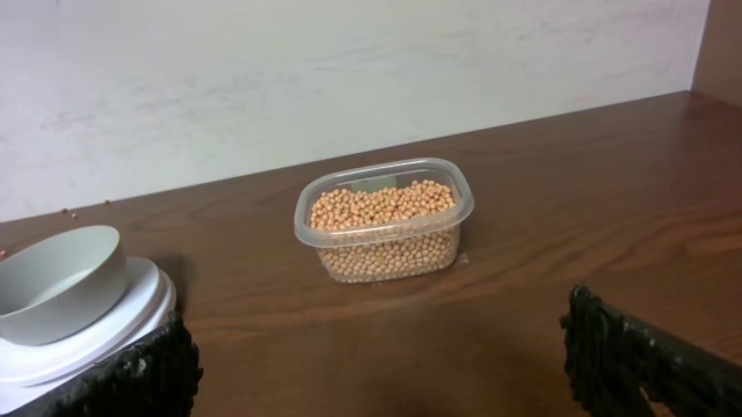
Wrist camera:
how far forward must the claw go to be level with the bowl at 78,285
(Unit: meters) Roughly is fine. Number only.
0.17
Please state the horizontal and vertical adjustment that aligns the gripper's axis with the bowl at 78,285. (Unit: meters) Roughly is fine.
left by 0.23, down by 0.11
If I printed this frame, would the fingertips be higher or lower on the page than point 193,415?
higher
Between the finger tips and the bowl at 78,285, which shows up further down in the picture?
the finger tips
